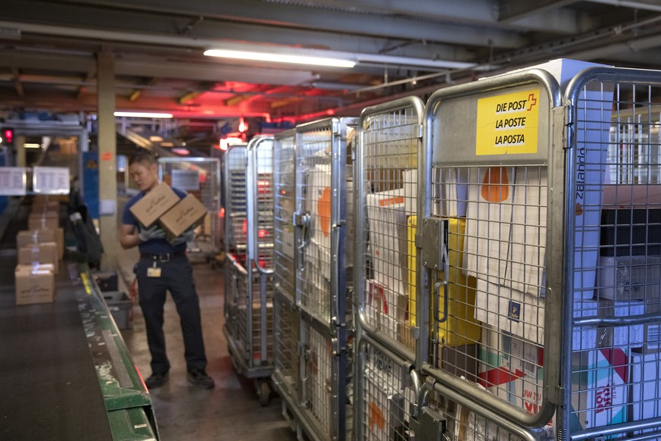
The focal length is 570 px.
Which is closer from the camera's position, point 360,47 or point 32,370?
point 32,370

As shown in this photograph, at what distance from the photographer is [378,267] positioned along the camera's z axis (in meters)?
2.48

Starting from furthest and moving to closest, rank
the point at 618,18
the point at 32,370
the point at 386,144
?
the point at 618,18
the point at 32,370
the point at 386,144

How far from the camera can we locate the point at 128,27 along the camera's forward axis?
6359mm

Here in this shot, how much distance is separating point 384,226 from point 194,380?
3.12 metres

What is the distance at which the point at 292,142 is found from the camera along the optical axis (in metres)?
3.75

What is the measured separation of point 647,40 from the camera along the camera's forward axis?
18.2 ft

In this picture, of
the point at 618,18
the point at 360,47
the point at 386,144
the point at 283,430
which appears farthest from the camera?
the point at 360,47

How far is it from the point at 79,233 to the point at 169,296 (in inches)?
60.4

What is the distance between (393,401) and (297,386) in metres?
1.36

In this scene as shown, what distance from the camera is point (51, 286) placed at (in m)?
4.39

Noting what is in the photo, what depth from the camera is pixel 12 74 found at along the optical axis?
31.5 ft

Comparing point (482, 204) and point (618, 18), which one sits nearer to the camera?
point (482, 204)

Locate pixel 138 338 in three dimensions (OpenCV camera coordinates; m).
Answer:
(-2.10, 1.28, 6.24)

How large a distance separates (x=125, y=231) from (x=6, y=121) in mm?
11223

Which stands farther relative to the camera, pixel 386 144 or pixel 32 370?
pixel 32 370

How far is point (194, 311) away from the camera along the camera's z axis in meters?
4.73

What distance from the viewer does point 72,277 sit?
5441 millimetres

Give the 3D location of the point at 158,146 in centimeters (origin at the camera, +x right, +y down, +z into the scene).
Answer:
(-535, -230, 1780)

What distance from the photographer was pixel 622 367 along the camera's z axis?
1.70m

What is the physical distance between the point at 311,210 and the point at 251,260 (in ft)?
4.53

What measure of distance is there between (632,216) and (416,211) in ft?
2.28

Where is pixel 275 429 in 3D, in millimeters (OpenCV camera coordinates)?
(-394, 1485, 4074)
